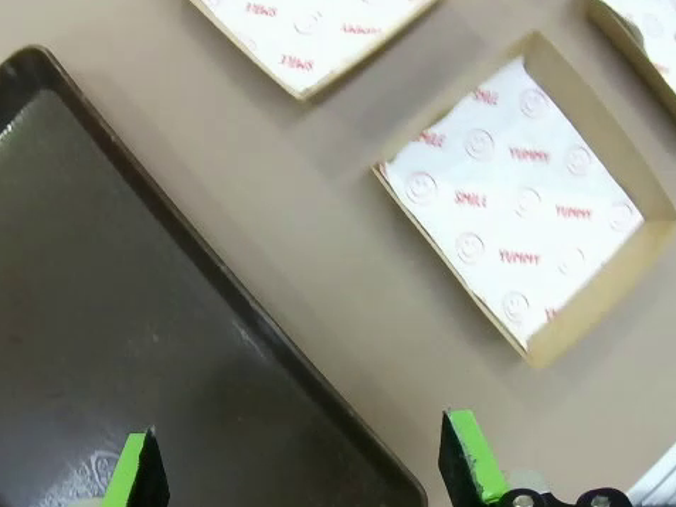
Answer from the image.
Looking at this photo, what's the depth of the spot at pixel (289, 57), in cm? Around 29.0 cm
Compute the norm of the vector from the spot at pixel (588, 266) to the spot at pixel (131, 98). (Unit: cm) Around 30.0 cm
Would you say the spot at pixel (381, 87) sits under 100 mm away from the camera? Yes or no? No
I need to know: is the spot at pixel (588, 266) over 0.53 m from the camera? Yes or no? No
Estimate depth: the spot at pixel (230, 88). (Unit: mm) Around 291 mm
